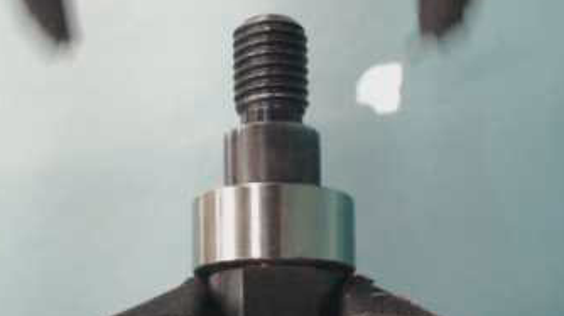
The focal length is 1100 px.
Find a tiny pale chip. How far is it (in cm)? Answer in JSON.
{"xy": [382, 85], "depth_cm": 27.5}
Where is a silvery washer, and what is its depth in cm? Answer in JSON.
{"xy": [271, 228], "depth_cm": 15.5}
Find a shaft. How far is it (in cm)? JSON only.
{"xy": [271, 73], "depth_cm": 16.2}
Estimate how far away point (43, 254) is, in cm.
26.2
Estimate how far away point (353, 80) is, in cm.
27.7
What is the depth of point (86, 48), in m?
0.29
